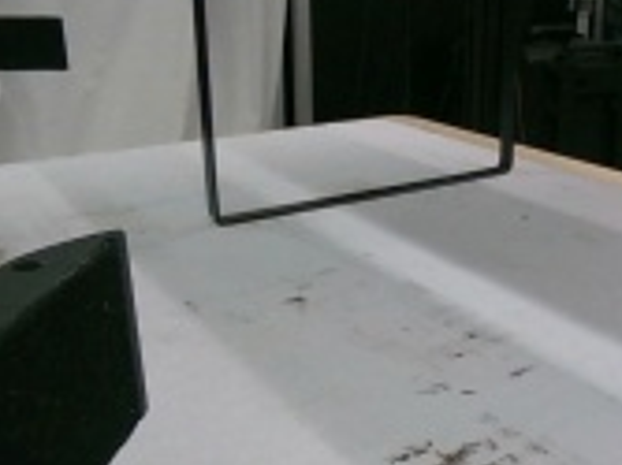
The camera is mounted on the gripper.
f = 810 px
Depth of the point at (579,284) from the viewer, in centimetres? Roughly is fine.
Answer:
Approximately 34 cm.
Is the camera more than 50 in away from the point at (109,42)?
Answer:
Yep.
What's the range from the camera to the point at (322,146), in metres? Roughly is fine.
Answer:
That's 0.60 m.
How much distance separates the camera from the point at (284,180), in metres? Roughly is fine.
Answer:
Maybe 0.52 m.
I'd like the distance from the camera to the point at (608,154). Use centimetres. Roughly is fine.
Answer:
Maybe 212 cm.
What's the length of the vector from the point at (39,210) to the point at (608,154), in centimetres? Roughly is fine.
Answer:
Somewhere around 192 cm.
